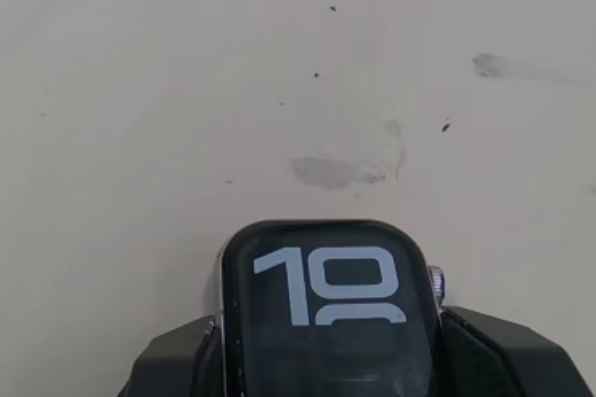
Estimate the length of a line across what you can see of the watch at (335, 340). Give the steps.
Actual span: about 3.3 cm
Endpoints: (224, 347), (440, 334)
Span in the image = sqrt((440 - 224)^2 + (347 - 334)^2) = 216 px
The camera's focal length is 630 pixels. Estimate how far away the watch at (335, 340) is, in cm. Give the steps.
Distance = focal length * actual span / span in the image = 630 * 3.3 / 216 = 9.6 cm
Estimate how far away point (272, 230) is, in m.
0.103
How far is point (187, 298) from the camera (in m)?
0.110
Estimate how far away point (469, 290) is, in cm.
11.3
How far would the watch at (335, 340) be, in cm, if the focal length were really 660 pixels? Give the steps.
Distance = focal length * actual span / span in the image = 660 * 3.3 / 216 = 10.1 cm
